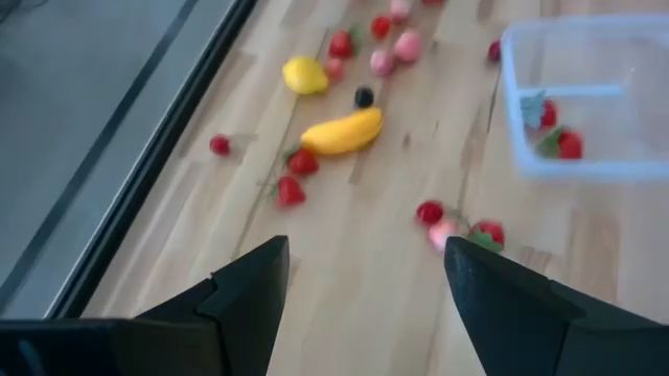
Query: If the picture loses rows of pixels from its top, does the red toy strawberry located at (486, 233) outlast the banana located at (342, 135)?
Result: yes
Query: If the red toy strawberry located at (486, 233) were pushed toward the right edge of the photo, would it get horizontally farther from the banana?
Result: yes
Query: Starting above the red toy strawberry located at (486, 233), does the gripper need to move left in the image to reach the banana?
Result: yes
